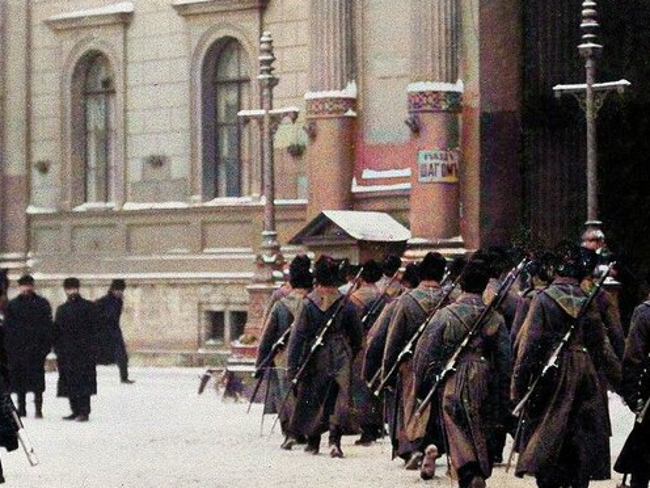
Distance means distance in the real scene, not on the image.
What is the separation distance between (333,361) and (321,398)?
0.36 metres

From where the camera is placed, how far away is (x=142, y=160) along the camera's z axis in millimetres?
35061

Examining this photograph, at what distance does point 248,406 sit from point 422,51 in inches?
323

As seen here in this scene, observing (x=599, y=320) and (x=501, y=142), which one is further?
(x=501, y=142)

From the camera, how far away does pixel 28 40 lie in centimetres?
3660

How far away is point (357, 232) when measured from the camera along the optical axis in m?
29.8

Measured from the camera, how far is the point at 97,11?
35534 mm

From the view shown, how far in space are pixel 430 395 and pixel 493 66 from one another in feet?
47.5

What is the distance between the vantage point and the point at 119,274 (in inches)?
1365

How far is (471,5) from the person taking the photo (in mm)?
30528

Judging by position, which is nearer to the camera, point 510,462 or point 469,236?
point 510,462

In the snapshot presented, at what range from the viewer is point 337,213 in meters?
30.2

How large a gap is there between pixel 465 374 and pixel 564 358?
3.61 ft

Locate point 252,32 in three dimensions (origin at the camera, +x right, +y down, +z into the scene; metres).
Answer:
(-1.14, -3.32, 33.65)

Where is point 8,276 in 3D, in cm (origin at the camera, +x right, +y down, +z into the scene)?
(-519, 53, 3503)

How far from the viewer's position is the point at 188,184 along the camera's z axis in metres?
34.3

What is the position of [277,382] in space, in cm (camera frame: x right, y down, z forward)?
(-49, 142, 2202)

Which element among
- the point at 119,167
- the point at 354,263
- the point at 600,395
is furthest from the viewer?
the point at 119,167

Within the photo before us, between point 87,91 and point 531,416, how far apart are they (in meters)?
22.0

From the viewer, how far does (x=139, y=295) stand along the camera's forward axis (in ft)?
112

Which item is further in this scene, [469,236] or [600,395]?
[469,236]

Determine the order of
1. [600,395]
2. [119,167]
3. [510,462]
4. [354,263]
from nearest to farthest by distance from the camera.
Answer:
1. [600,395]
2. [510,462]
3. [354,263]
4. [119,167]

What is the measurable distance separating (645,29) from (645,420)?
17154 mm
